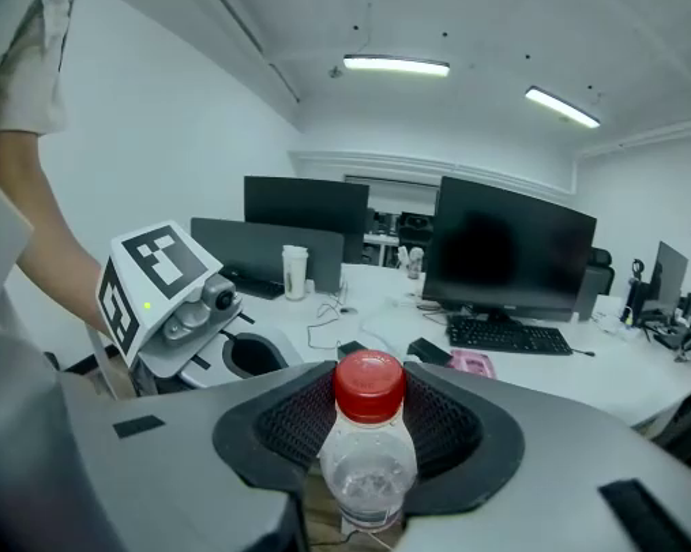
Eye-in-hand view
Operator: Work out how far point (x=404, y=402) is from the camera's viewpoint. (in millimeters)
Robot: approximately 103 mm
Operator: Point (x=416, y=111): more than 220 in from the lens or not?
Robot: nope
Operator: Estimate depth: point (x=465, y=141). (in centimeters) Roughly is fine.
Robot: approximately 257 cm
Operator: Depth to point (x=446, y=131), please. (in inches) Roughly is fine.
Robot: approximately 103 in
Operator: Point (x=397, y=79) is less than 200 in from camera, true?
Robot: yep
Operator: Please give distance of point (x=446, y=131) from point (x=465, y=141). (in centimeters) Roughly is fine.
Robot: approximately 35 cm
